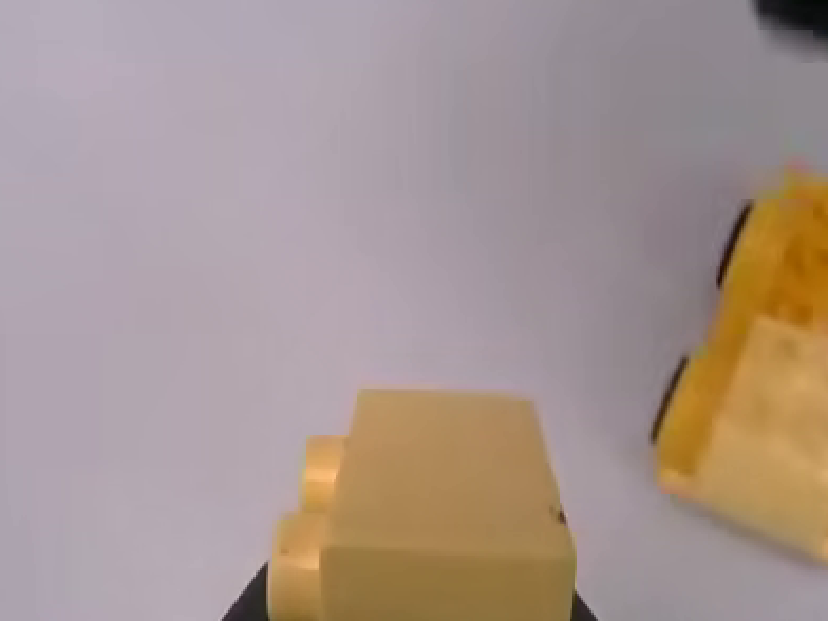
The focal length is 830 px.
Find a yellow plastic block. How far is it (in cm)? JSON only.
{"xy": [438, 554], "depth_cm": 6.0}
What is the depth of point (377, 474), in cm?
7.2
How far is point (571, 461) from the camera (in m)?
0.241
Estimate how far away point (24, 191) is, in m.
0.344
